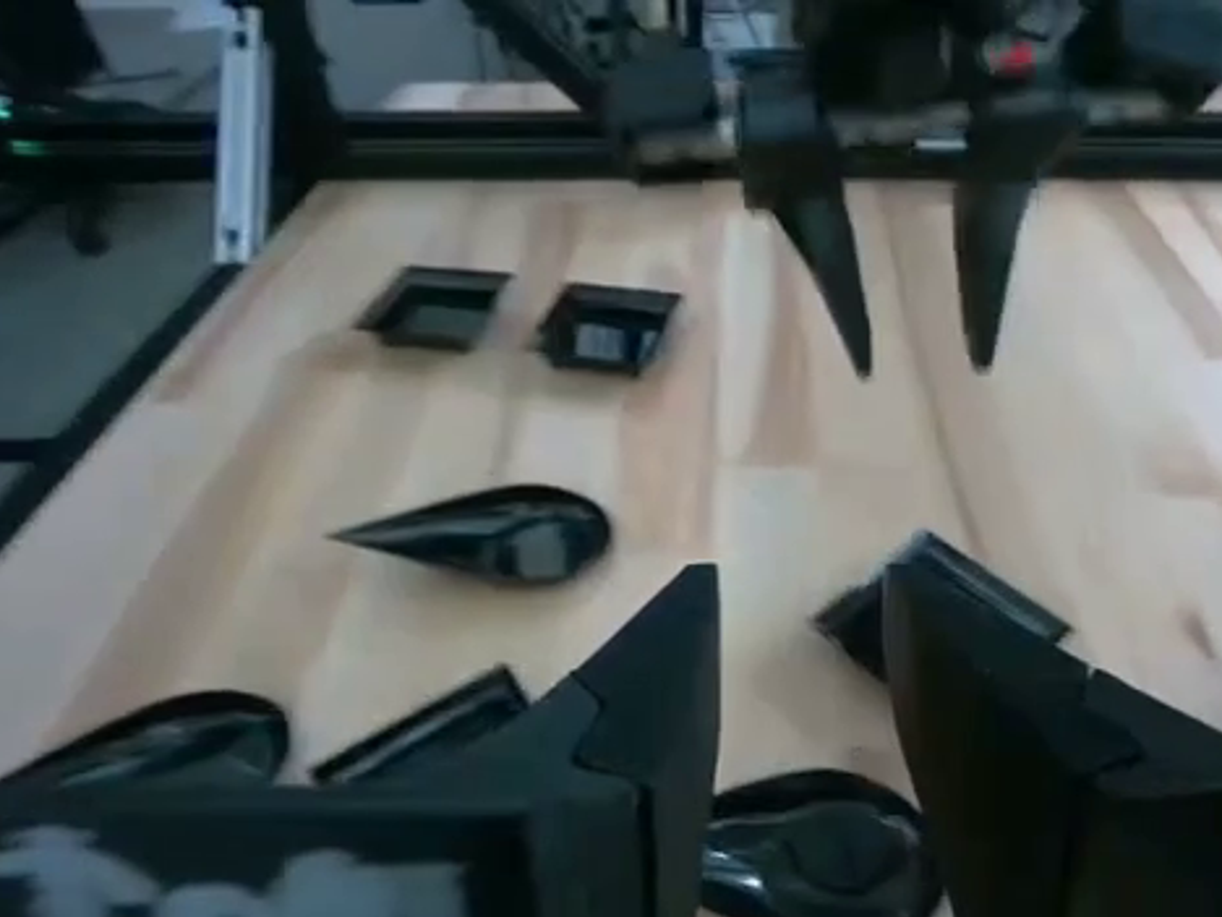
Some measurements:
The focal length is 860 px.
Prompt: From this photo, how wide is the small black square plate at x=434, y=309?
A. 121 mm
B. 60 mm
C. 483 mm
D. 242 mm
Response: B. 60 mm

